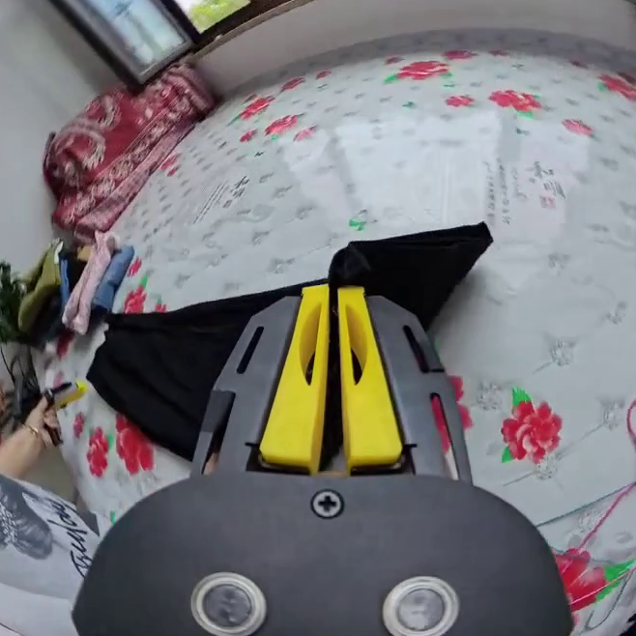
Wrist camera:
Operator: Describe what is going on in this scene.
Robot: A gripper with yellow tips is holding a piece of black cloth over a broad surface with a pale, flowered cover. A small pile of folded cloth and a red patterned bundle sit toward the left, and part of a person holding a similar yellow-tipped tool shows at the left edge.
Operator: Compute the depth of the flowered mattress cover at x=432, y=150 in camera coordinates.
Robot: 540 mm
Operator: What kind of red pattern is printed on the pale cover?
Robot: Floral
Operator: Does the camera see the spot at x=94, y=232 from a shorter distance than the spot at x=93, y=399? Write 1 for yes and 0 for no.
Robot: 0
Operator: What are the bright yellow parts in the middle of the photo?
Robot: They are the jaw tips of a gripper.
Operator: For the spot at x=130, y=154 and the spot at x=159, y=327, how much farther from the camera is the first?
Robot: 580 mm
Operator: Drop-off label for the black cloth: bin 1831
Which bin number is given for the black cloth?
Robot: Bin 1831
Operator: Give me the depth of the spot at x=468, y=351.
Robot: 362 mm
